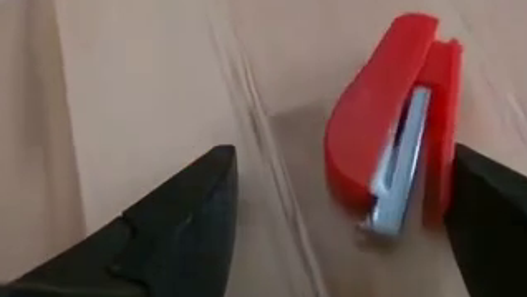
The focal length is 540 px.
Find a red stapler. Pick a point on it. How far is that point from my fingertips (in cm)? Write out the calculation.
Where the fingertips would meet: pixel (349, 166), depth ≈ 10.9 cm
Red stapler: pixel (390, 128), depth ≈ 10.4 cm
Ahead = object depth − fingertip depth = 10.4 − 10.9 = -0.5 cm
Right of the fingertips ≈ 0.7 cm
Down from the fingertips ≈ -0.8 cm
Distance = √(ahead² + right² + down²) = √((-0.5)² + 0.7² + (-0.8)²) = 1.2 cm
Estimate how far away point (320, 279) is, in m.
0.106
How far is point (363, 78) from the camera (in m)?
0.111
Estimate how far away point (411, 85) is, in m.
0.110
